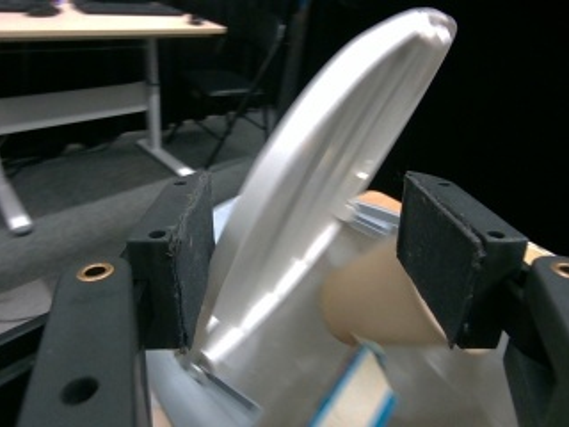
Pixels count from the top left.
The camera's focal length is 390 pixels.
- How far into the scene is the spot at pixel (500,244), counting from the camera? Give it in cm.
- 7.3 cm
- Now determine: the spot at pixel (493,226) or the spot at pixel (57,201), which is farther from the camera?
- The spot at pixel (57,201)
- Okay, the spot at pixel (153,285) versus the spot at pixel (15,308): which one's closer to the camera?
- The spot at pixel (153,285)
- Depth of the spot at pixel (368,298) from the viewer? Give it in cm.
- 21.7 cm
